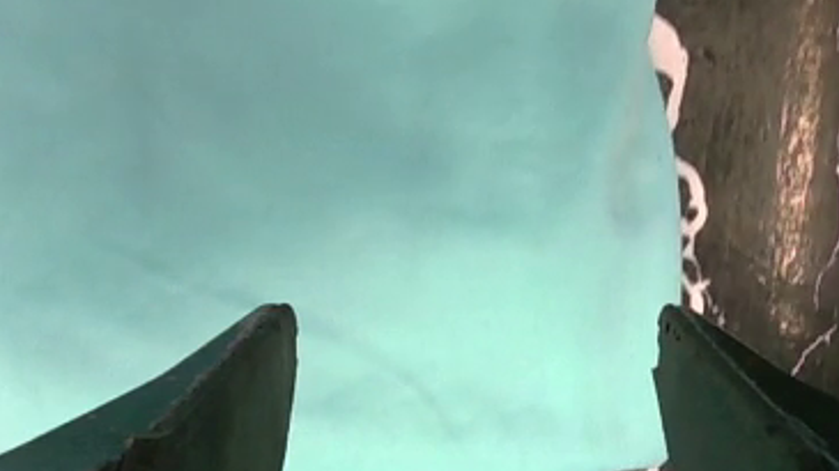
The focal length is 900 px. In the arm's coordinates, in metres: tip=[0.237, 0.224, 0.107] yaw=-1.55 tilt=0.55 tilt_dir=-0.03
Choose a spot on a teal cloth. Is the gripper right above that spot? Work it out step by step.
Teal cloth: at (113, 74)
Where the gripper would land: (466, 205)
Gap right in the picture: about -0.076 m
Gap up in the picture: about 0.034 m
Picture right, in the arm's axes = (cos(yaw), sin(yaw)) = (cos(-1.55), sin(-1.55)) = (0.021, -1.000)
Picture up, in the arm's axes = (-sin(yaw), cos(yaw)) = (1.000, 0.021)
Move = gap right * picture right + gap up * picture up = -0.076 * (0.021, -1.000) + 0.034 * (1.000, 0.021) = (0.032, 0.077) m
New position = tip + move = (0.237, 0.224) + (0.032, 0.077) = (0.269, 0.301) m
Distance to move = sqrt(0.032^2 + 0.077^2) = 0.083 m
Lined up (within 0.02 m)? 0.083 >= 0.02, so no
